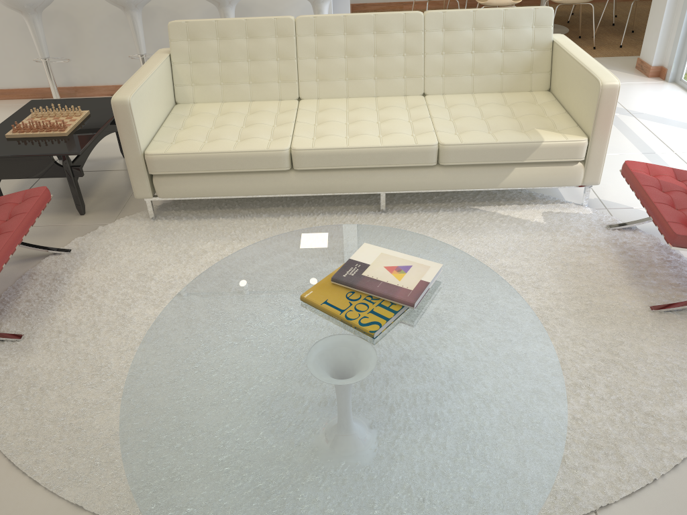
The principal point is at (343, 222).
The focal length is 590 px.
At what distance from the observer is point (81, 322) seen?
2638 millimetres

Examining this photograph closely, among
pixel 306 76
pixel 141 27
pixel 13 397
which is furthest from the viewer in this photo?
pixel 141 27

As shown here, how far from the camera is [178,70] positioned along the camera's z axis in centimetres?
370

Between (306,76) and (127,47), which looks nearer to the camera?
(306,76)

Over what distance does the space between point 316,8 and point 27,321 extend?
10.0ft

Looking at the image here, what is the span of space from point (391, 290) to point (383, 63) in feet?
6.69

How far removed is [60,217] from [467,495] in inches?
115

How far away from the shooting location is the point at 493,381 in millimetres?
1740

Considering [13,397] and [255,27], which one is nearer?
[13,397]

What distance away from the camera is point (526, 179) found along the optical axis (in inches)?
126

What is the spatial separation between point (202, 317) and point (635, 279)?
197 centimetres

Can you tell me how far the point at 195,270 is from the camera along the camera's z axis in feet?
9.68

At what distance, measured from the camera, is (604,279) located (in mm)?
2754

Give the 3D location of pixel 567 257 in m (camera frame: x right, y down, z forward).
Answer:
(1.11, 0.17, 2.93)

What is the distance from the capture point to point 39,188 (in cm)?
294

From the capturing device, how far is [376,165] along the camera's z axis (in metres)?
3.16

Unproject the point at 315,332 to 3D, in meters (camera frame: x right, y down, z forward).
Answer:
(-0.09, 0.36, 1.95)

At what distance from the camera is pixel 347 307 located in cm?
201

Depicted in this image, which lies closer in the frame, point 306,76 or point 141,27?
point 306,76

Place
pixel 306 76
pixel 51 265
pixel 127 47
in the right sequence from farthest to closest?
pixel 127 47 > pixel 306 76 > pixel 51 265

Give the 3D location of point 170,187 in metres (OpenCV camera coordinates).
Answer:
(-0.95, -0.19, 3.25)

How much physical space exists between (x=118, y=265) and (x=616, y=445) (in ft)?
7.77

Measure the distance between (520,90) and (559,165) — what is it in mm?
734
